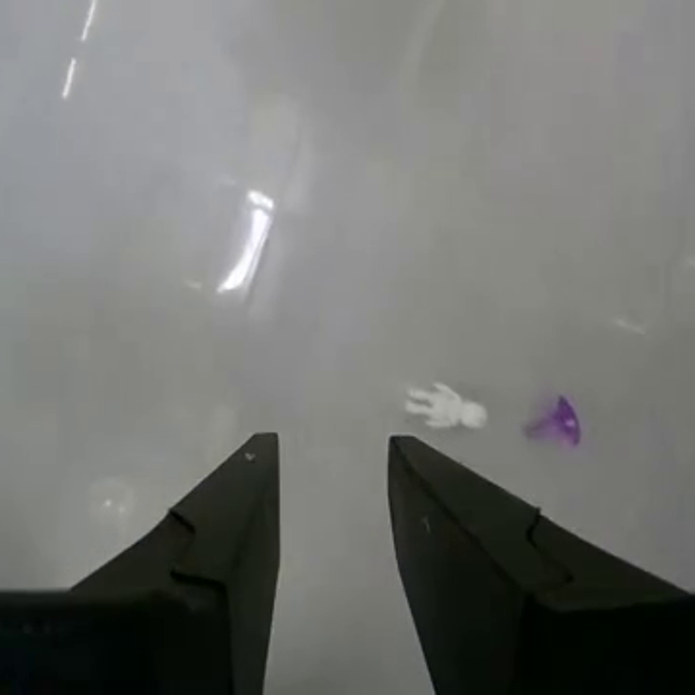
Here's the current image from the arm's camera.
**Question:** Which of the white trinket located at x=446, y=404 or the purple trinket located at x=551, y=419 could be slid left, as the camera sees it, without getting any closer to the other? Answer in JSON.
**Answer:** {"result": "the white trinket"}

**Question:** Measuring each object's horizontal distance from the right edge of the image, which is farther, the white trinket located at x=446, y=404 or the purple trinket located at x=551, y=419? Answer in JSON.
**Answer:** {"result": "the white trinket"}

